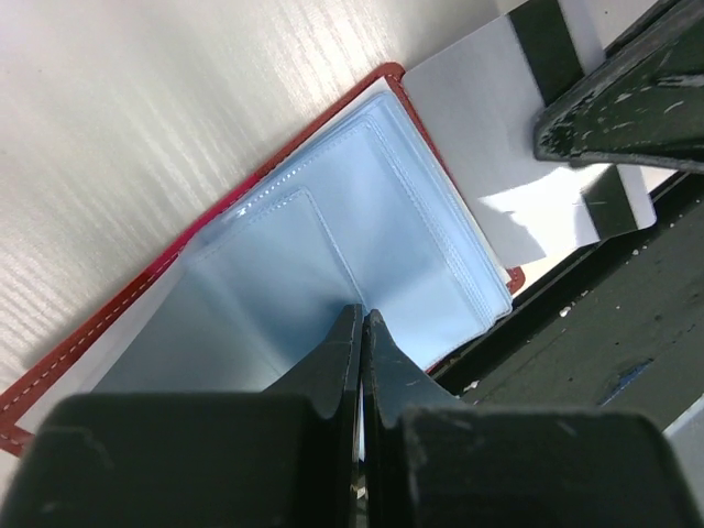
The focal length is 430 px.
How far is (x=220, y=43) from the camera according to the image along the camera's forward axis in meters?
0.12

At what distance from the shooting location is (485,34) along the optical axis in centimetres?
12.5

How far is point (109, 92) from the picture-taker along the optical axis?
0.11 m

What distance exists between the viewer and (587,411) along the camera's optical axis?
1.29 inches

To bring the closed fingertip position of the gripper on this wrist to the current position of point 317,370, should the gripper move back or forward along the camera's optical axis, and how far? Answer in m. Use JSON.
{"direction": "back", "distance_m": 0.059}

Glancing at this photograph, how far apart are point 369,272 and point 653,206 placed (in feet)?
0.49

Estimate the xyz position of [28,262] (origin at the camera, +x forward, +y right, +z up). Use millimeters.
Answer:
(119, -92, 1)

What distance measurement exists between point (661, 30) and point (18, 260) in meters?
0.18

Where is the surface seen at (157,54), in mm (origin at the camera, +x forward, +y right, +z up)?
(116, -54, 57)

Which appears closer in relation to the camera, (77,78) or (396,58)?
(77,78)

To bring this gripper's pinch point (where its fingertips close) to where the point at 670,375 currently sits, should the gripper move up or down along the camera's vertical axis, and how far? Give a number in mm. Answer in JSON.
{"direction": "down", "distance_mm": 41}

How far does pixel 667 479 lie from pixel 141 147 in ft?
0.43

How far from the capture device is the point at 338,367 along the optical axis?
0.09 metres

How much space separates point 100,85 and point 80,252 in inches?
1.84

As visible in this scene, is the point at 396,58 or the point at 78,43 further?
the point at 396,58

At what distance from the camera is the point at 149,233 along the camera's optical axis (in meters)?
0.13

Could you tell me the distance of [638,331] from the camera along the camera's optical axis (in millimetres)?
213

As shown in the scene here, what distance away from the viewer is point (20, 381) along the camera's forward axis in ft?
0.41

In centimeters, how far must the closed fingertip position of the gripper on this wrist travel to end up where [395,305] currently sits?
1.3

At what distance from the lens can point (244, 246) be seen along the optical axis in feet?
0.44

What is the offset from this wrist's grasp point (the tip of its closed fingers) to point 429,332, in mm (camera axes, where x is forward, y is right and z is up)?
(9, 25, -6)

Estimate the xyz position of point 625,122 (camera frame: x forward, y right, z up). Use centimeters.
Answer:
(11.9, 7.5, 4.0)

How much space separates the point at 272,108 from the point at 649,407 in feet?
0.80

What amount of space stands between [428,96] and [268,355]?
0.10 m
